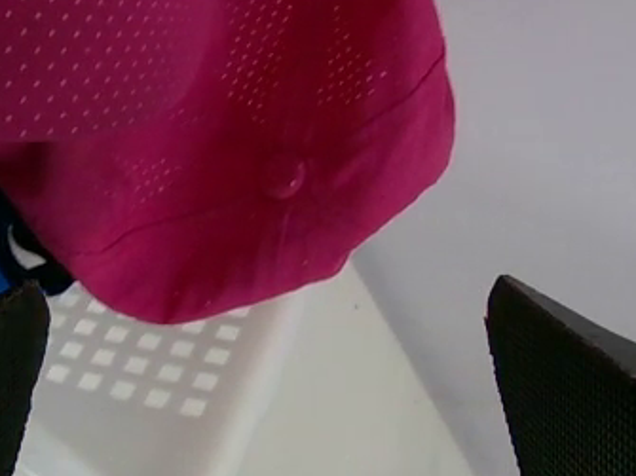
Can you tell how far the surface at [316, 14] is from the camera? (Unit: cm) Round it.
roughly 23 cm

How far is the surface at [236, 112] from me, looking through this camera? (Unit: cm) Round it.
roughly 23 cm

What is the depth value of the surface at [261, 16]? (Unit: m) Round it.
roughly 0.23 m

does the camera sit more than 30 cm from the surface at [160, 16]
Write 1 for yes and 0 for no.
0

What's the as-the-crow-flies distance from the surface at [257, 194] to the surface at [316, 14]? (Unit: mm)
roughly 59 mm

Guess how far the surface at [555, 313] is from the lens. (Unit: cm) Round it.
roughly 13 cm

